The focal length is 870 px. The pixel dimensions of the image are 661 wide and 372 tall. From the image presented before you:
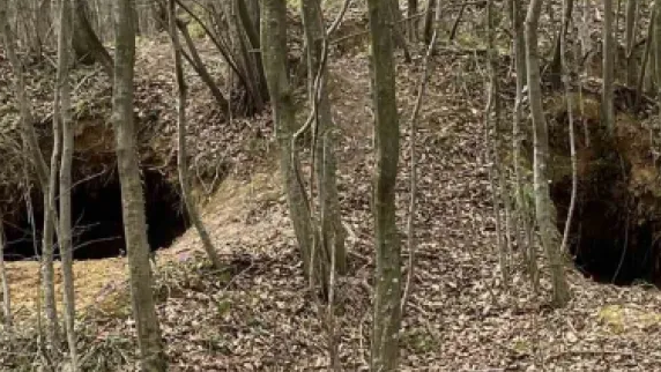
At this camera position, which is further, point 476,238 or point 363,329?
point 476,238

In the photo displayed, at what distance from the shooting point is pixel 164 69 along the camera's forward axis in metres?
10.7

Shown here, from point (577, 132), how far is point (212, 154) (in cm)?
379

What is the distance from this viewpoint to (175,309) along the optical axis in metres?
6.16

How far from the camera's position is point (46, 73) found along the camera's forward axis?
34.8 ft

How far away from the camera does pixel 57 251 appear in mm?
9775

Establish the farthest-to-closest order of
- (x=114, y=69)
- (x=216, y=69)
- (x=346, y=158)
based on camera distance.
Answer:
(x=216, y=69)
(x=346, y=158)
(x=114, y=69)

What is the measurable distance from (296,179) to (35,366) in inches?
77.4

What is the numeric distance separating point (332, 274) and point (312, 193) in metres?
2.42

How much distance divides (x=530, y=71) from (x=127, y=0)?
10.5ft

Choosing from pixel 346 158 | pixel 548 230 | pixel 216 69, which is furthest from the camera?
pixel 216 69

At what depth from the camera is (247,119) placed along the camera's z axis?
9254mm

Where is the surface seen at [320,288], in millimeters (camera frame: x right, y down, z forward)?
(-71, 747, 6418)

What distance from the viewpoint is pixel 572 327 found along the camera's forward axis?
643cm

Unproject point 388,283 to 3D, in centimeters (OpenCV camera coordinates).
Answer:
(30, 50, 448)

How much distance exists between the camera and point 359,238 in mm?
7360

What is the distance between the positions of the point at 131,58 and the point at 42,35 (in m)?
6.61

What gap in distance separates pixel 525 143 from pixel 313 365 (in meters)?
3.72

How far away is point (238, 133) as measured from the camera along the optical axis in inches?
361

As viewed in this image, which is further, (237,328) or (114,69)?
(237,328)

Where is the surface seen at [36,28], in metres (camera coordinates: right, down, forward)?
(-3.05, -1.64, 9.06)

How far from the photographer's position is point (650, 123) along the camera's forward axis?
895cm

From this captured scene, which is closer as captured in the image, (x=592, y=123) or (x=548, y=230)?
(x=548, y=230)
